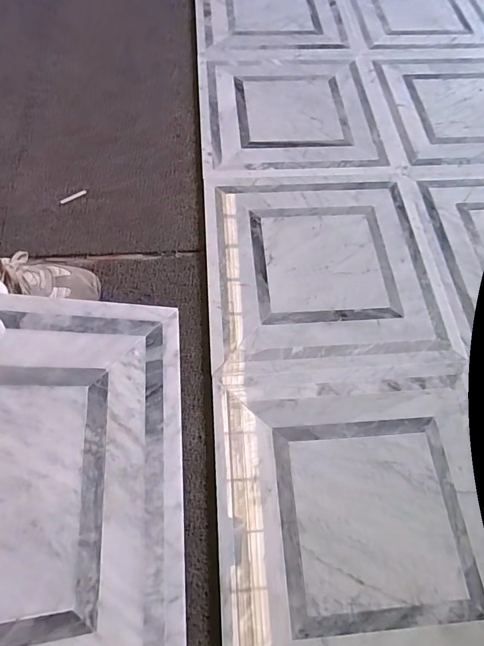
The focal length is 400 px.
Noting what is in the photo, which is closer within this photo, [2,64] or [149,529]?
[149,529]

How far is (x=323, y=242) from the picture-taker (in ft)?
2.346

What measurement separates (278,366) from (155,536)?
11.45 inches

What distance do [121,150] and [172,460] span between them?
0.669 metres

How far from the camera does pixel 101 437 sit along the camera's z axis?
41.4cm

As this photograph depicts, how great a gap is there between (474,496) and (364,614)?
210mm

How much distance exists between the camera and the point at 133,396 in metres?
0.442

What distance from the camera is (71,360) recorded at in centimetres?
43.0

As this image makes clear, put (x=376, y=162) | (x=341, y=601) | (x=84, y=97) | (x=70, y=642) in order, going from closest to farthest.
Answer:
(x=70, y=642), (x=341, y=601), (x=376, y=162), (x=84, y=97)

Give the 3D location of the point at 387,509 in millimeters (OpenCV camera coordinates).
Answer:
(190, 244, 522)

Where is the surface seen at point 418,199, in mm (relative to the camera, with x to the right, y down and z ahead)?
(342, -238, 773)

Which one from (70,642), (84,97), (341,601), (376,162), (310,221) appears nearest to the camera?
(70,642)

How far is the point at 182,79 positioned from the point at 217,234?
1.588 ft

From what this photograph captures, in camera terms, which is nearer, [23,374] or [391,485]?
[23,374]

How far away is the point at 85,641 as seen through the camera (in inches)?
13.85

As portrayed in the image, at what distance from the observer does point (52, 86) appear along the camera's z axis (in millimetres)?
935

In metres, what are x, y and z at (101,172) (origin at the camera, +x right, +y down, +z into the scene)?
(-0.277, -0.295, 0.789)

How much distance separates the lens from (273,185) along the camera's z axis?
0.774 meters

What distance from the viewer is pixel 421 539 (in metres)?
0.507

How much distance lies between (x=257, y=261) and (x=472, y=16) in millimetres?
1059

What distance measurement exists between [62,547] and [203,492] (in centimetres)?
19.9

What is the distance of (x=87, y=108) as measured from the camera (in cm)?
90.7

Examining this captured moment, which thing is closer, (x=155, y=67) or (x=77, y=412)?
(x=77, y=412)
